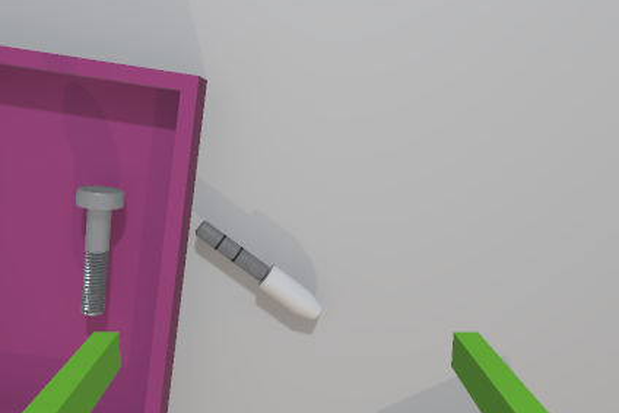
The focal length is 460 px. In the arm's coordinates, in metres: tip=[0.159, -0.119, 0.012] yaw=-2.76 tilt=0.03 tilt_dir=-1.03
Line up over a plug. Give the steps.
Plug: pixel (267, 276)
Going straight down, the gripper lands at: (287, 301)
Offset right in the image ≈ -0.006 m
Offset up in the image ≈ 0.009 m
Image right, in the arm's axes = (cos(yaw), sin(yaw)) = (cos(-2.76), sin(-2.76)) = (-0.928, -0.372)
Image up, in the arm's axes = (-sin(yaw), cos(yaw)) = (0.372, -0.928)
Move = offset right × image right + offset up × image up = -0.006 × (-0.928, -0.372) + 0.009 × (0.372, -0.928) = (0.009, -0.006) m
Target = tip + move = (0.159, -0.119) + (0.009, -0.006) = (0.168, -0.125) m
Distance to move = √(0.009² + (-0.006)²) = 0.011 m
Lined up before the move (within 0.02 m)? 0.011 < 0.02, so yes
